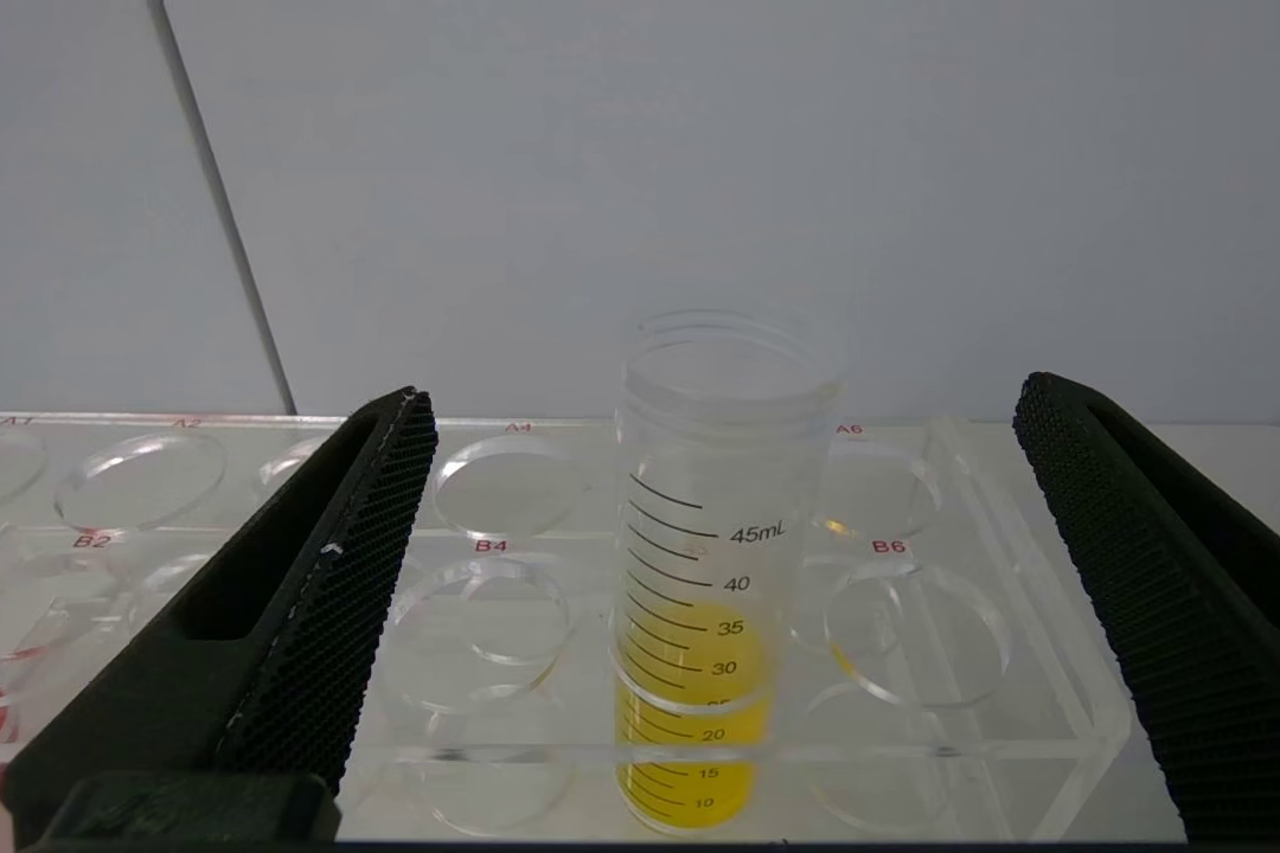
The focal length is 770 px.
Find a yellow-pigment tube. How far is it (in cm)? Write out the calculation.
Pixel: (708, 569)
Opposite edges: (620, 554), (794, 594)
Apparent size = √((794 − 620)² + (594 − 554)²) = 179 px
Actual size ≈ 2.6 cm
Distance = focal length × actual size / apparent size = 770 × 2.6 / 179 = 11.2 cm
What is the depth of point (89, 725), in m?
0.067
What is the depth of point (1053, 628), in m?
0.217
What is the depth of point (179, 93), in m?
0.222
